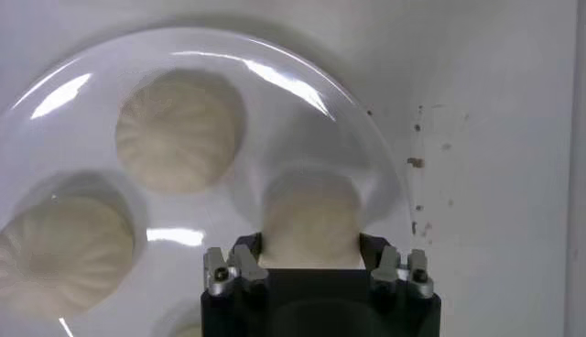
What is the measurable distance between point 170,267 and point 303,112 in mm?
160

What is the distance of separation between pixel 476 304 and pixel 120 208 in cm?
30.5

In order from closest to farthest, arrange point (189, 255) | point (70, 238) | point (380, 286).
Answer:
1. point (380, 286)
2. point (70, 238)
3. point (189, 255)

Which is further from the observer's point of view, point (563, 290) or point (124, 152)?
point (563, 290)

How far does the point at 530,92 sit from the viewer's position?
0.854 ft

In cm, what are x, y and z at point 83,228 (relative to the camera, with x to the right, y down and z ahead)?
(-14.8, 4.1, 20.7)

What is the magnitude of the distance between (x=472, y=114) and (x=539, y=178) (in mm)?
85

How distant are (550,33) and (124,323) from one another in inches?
16.84

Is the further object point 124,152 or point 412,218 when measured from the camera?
point 412,218

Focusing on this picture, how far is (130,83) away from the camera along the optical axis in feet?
0.69

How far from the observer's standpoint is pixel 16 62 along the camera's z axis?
21.5 centimetres

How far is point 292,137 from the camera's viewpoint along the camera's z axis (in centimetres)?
24.5

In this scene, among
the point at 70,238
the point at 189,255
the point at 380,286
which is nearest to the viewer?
the point at 380,286

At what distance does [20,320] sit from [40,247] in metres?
0.07

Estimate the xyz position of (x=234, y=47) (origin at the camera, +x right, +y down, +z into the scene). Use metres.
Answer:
(-0.043, -0.085, 0.208)

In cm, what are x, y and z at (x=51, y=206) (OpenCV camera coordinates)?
(-17.3, 2.6, 21.0)

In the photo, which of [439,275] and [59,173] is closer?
[59,173]

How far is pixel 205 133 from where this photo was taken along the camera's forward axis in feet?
0.69

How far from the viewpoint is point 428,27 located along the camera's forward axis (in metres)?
0.25

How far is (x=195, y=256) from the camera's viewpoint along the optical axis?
0.25 m

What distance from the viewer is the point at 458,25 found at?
0.25m

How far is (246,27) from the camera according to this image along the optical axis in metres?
0.23

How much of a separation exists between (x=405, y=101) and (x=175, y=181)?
0.19m
